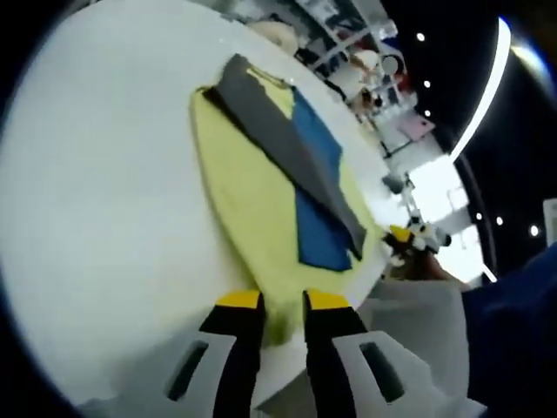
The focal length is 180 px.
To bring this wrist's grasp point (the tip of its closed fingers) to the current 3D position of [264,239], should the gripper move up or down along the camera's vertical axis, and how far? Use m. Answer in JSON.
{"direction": "up", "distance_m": 0.026}

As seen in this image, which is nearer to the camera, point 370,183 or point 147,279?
point 147,279

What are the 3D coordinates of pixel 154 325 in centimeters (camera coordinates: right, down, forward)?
(-7.0, 6.3, 6.8)

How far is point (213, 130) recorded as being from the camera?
158mm

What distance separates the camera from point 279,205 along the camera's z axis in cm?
18.2

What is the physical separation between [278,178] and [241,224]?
0.256ft

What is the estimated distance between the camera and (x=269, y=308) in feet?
0.41

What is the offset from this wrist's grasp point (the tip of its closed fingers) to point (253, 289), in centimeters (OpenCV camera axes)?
(-1.9, 0.8, 0.1)

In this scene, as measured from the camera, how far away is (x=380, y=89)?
104.01 inches

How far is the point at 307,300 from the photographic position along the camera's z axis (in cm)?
9.2

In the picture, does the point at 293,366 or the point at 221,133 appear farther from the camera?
the point at 221,133

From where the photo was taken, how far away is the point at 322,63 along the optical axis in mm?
1912

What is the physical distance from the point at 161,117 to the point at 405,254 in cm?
49.3

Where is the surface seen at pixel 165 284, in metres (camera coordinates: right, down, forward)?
(-0.067, 0.043, 0.084)

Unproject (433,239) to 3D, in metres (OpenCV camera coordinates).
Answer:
(0.360, 0.071, 0.330)

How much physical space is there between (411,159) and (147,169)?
539.5 centimetres

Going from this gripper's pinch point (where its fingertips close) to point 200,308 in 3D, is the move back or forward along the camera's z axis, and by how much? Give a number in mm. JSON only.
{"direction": "back", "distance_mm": 32}

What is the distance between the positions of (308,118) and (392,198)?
787mm

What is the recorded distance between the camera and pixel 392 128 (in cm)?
405.7

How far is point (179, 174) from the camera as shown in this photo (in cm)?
11.9

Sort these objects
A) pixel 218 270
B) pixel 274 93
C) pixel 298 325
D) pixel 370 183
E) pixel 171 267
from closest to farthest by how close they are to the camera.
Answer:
1. pixel 171 267
2. pixel 218 270
3. pixel 298 325
4. pixel 274 93
5. pixel 370 183

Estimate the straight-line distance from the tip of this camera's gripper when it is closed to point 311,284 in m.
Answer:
0.06

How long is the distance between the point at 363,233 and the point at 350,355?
0.29 metres

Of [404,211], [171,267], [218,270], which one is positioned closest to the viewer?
[171,267]

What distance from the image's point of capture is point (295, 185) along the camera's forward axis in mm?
216

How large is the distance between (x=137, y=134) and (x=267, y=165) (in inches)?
5.26

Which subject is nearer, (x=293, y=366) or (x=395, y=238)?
(x=293, y=366)
